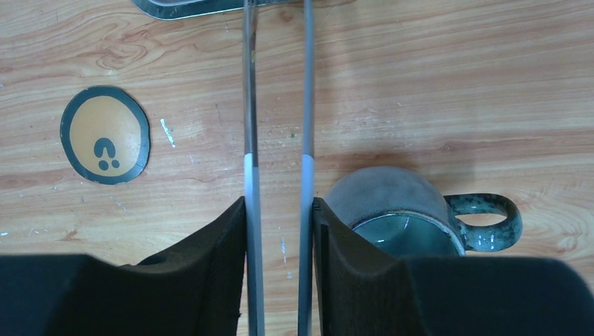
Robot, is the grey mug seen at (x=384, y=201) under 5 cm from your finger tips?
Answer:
no
